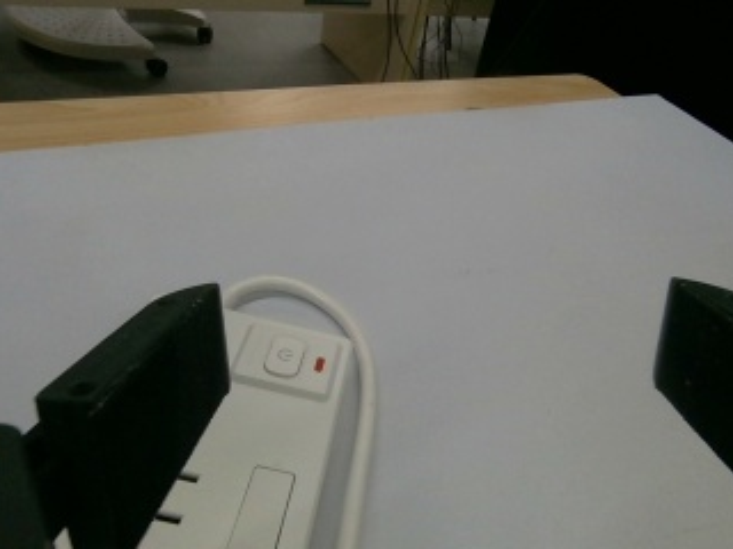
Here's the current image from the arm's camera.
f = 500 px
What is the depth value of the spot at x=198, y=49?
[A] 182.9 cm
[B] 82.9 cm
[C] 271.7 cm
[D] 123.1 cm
[A]
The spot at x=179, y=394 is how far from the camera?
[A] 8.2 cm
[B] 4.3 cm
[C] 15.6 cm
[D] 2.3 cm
[A]
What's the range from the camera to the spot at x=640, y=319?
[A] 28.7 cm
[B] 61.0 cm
[A]
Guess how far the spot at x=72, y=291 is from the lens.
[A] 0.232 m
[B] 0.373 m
[A]
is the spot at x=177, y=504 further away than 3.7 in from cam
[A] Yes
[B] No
[A]
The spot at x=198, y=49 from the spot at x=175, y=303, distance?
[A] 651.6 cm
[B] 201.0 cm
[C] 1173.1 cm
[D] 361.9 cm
[B]
